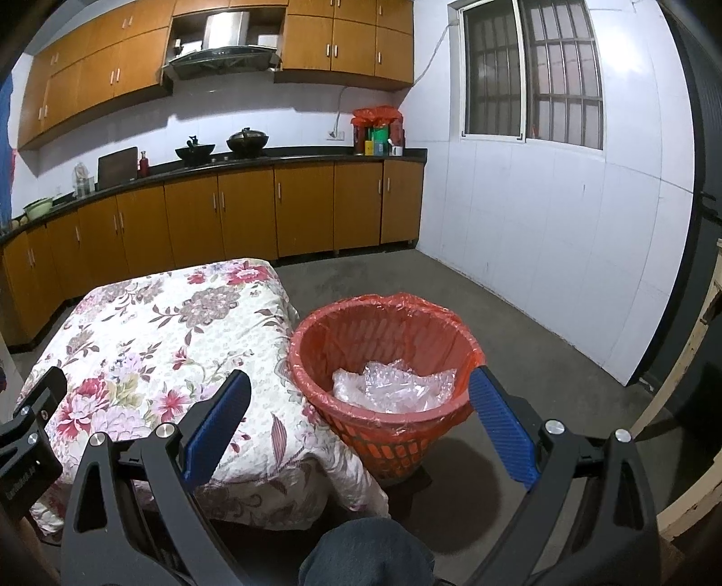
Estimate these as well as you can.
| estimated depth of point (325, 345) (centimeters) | 45.4 |
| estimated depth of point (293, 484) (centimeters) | 23.6 |
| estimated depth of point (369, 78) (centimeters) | 177.4 |
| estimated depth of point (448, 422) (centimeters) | 28.3 |
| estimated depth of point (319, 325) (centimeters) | 44.3 |
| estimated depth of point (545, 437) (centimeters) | 6.2 |
